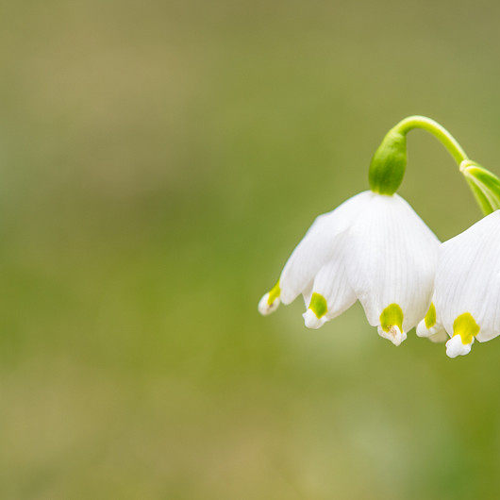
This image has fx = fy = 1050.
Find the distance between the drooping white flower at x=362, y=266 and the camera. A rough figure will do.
14 cm
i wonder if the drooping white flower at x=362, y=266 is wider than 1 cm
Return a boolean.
true
